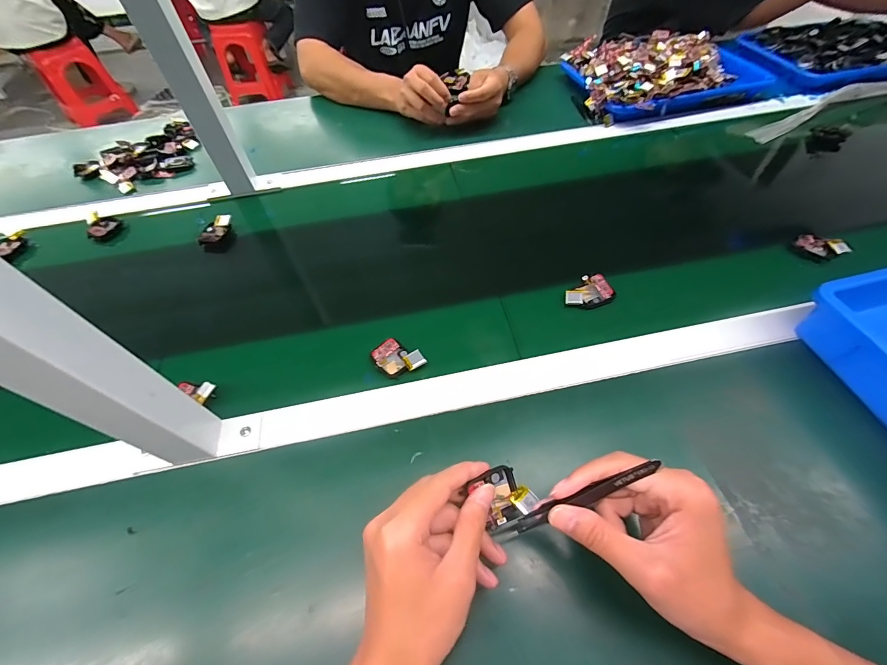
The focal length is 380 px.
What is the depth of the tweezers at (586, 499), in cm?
25.8
